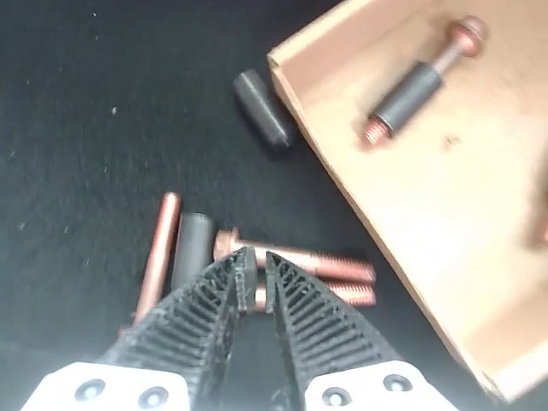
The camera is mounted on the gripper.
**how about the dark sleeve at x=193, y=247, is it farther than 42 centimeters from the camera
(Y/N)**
N.

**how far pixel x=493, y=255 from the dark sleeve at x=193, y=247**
14.1 centimeters.

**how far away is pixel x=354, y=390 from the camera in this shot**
7.6 centimeters.

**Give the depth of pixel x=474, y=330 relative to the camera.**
17.7 centimeters.

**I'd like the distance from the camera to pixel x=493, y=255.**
18.3 centimeters.

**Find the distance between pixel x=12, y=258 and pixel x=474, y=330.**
23.3 centimeters.

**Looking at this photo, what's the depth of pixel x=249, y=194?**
20.4 centimeters.

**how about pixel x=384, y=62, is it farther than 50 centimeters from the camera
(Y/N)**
N.

